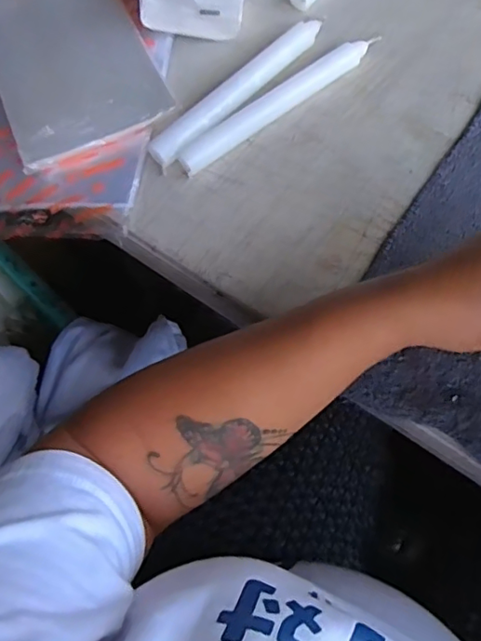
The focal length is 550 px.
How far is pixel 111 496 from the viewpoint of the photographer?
0.296 m

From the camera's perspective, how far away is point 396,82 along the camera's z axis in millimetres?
466

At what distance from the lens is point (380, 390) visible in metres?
0.363

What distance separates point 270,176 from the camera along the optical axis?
439mm

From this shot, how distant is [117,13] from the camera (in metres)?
0.501

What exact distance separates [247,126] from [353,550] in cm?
37.9

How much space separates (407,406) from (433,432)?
0.025 meters

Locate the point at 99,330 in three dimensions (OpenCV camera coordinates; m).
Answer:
(-0.141, 0.009, 0.580)

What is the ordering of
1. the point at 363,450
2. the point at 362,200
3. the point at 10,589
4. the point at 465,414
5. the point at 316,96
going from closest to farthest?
the point at 10,589
the point at 465,414
the point at 362,200
the point at 316,96
the point at 363,450

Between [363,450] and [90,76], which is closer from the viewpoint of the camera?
[90,76]

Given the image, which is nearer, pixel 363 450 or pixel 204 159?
pixel 204 159

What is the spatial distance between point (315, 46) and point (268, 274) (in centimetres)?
22.9

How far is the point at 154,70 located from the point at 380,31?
21.2 cm

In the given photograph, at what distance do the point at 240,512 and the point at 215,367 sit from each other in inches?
8.49

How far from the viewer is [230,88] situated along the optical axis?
0.458 metres

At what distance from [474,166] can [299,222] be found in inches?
5.86

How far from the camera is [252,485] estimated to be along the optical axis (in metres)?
0.498

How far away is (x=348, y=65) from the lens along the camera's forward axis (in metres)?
0.468

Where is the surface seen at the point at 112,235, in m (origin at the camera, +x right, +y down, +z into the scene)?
(-0.099, -0.068, 0.441)

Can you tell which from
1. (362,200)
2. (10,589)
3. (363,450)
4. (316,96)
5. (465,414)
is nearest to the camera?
(10,589)

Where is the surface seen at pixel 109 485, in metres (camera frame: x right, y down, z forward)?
(-0.067, 0.085, 0.300)

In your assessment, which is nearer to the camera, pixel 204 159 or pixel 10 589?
pixel 10 589

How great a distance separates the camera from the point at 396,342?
0.305 meters
